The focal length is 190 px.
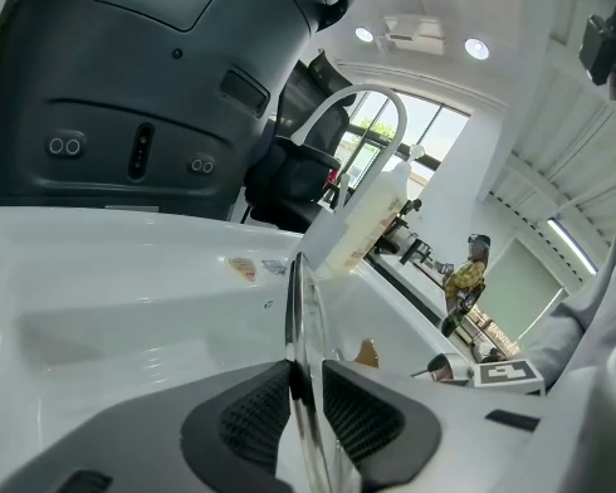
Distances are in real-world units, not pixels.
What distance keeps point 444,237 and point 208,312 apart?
4.891 m

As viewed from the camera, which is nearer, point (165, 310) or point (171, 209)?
point (165, 310)

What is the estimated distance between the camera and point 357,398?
2.57 inches

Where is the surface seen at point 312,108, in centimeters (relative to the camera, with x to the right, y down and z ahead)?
(2.2, -68.0, 84.0)

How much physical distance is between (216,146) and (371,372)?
1.370ft

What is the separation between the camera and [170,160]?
0.900 ft

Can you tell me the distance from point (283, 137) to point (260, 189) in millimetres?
198

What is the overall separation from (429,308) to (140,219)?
985mm

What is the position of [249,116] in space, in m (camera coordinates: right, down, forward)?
(-0.118, -0.271, 0.348)

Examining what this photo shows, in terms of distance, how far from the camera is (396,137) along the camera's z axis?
0.887 feet

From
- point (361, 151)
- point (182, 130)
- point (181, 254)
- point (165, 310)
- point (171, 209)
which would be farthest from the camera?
point (361, 151)

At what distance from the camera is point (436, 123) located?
432.1 cm

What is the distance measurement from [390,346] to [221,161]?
55.1 cm

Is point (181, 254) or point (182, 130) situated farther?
point (182, 130)

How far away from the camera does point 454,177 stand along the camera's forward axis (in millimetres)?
3774

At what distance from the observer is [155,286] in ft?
0.488

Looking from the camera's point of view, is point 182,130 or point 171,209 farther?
point 171,209

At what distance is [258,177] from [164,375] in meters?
0.732

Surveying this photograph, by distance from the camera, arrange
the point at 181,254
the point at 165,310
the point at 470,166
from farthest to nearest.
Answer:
the point at 470,166 > the point at 181,254 > the point at 165,310

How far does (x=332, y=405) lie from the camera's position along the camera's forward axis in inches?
3.15

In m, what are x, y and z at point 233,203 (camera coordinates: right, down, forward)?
(-0.199, -0.119, 0.487)

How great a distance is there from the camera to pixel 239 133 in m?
0.357

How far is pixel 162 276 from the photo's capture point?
0.162 metres
